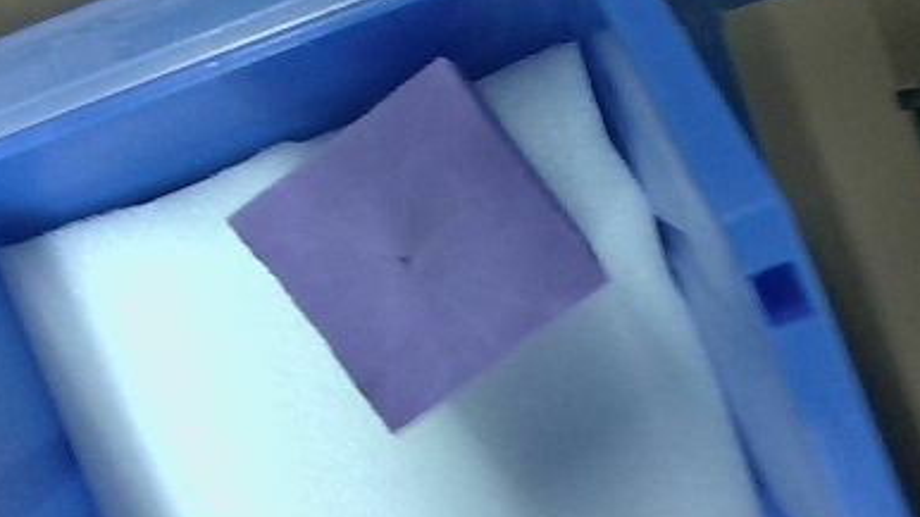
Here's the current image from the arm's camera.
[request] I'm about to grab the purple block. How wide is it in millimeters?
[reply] 57
